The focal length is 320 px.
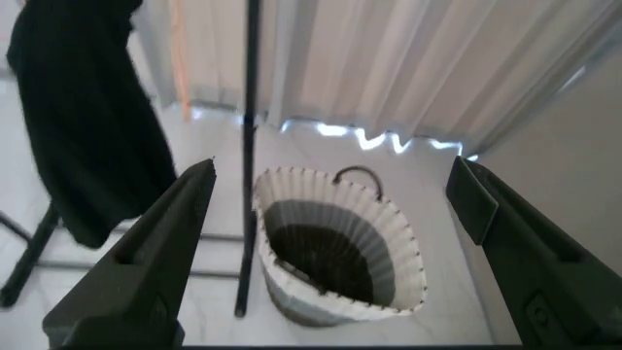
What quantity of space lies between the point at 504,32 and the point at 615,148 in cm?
56.3

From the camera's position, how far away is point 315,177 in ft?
3.021

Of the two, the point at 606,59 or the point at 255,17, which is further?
the point at 606,59

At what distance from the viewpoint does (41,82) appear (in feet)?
1.398

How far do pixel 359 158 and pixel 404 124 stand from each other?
0.292 m

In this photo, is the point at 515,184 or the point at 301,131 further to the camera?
the point at 301,131

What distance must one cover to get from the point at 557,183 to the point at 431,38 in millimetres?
684

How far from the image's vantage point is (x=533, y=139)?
3.762ft

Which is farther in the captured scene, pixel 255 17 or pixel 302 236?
pixel 302 236

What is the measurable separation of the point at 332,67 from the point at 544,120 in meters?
0.827

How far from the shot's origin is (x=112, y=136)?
52.9 cm

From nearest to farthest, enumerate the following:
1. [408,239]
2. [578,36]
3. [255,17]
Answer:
[255,17]
[408,239]
[578,36]

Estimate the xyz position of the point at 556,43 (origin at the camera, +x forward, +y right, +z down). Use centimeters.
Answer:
(122.0, 97.3, -51.8)

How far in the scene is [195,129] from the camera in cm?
149.1

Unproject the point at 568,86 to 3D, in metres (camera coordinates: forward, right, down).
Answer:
(1.059, 0.884, -0.304)

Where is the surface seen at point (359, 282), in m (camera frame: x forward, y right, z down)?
(1.081, 0.173, 0.367)

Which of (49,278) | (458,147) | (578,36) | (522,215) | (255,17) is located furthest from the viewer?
(458,147)

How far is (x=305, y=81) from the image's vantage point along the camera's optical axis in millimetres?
1430

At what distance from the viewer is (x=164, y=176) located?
0.697 m

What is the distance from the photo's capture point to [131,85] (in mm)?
565

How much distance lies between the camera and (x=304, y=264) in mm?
1155

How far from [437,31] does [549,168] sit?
638 millimetres

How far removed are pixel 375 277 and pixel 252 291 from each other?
1.424 ft
